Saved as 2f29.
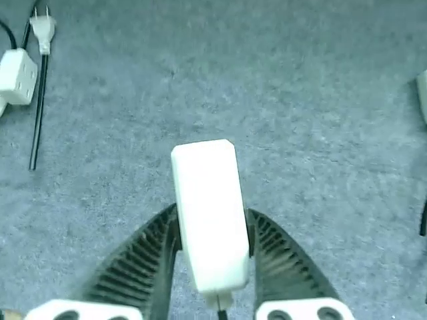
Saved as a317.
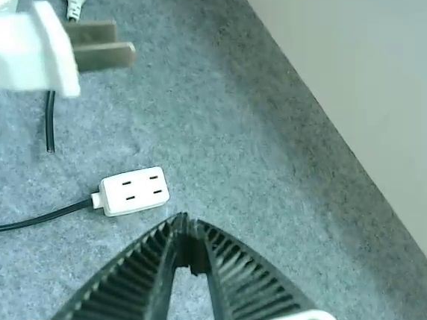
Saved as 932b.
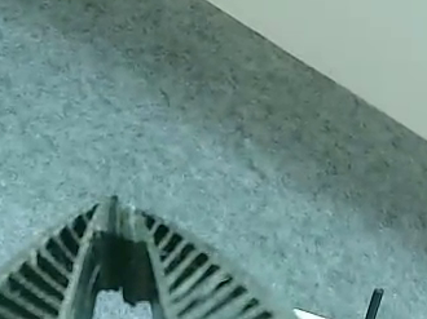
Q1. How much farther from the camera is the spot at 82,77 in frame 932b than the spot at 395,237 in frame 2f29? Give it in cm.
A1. 9.7 centimetres.

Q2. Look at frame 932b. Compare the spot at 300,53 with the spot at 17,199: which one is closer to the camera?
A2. The spot at 17,199.

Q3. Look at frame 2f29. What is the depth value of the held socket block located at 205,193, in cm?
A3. 11.1 centimetres.

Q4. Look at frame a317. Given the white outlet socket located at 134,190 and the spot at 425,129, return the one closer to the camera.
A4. The white outlet socket located at 134,190.

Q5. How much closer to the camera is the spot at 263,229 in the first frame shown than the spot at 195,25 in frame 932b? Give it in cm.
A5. 31.8 centimetres.

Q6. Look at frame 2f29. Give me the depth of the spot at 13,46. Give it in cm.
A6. 31.7 centimetres.

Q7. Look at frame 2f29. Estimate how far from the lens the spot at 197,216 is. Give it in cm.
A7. 10.9 centimetres.

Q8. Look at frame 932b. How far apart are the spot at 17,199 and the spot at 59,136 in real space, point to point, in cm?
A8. 4.7 centimetres.

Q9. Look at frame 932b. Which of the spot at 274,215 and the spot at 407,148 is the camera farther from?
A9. The spot at 407,148.

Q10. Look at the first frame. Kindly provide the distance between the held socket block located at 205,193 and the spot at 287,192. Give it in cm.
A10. 18.1 centimetres.

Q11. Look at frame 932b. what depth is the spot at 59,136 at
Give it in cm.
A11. 34.2 centimetres.

